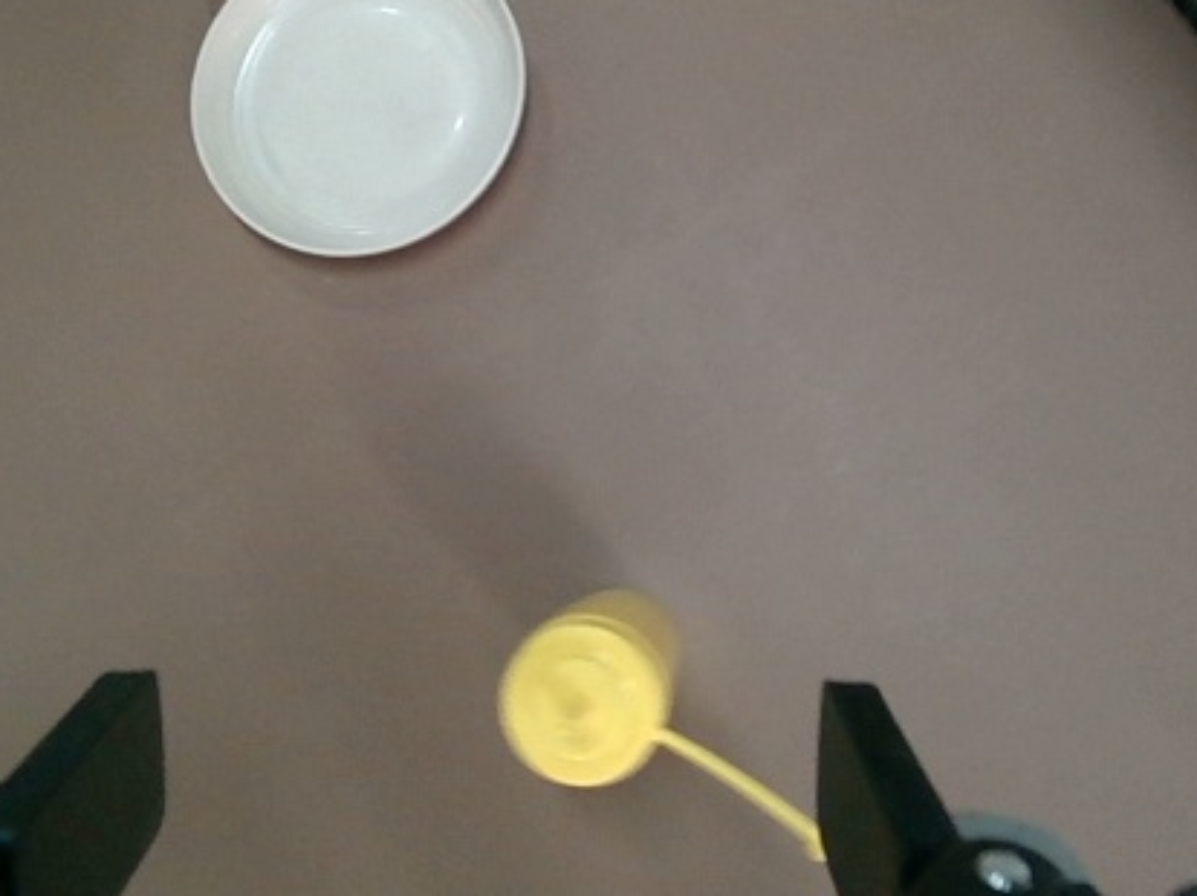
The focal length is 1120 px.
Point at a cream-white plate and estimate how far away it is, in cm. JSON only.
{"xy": [357, 70], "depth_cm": 66.5}
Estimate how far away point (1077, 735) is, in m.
0.56
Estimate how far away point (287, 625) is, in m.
0.62
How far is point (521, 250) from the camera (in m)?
0.64
